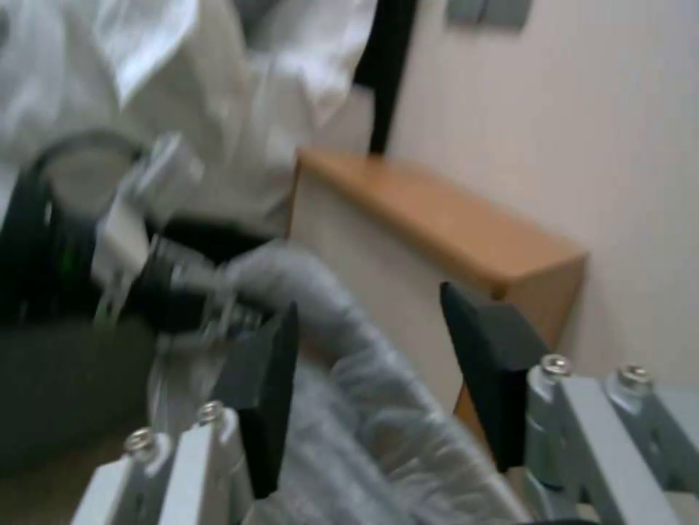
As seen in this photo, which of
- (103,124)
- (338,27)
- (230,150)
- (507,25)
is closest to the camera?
(103,124)

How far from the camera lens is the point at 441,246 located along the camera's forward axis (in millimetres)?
409

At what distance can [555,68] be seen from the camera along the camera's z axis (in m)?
0.606

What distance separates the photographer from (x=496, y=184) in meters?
0.685

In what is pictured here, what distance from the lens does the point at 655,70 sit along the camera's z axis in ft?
1.686

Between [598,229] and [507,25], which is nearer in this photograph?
[598,229]

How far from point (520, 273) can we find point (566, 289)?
208 mm

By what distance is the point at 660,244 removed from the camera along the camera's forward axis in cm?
51.7

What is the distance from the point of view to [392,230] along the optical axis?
46.1 cm

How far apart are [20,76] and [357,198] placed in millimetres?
401

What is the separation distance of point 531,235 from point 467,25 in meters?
0.359

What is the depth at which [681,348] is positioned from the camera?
50.6cm

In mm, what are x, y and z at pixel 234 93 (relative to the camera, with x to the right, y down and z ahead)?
(-173, -190, 521)

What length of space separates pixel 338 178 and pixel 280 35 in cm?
35.4

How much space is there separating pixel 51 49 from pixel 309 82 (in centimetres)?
44.6

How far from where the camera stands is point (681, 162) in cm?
49.8

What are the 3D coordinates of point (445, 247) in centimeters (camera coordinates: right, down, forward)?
(10.8, -1.5, 40.6)

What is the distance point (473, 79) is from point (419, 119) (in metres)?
0.136

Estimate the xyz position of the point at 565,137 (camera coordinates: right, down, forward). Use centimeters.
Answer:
(36.5, -16.4, 59.9)

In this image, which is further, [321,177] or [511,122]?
[511,122]

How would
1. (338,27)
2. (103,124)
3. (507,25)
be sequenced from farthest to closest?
(338,27) > (507,25) > (103,124)

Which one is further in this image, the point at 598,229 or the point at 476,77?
the point at 476,77

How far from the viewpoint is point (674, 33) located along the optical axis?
1.634ft
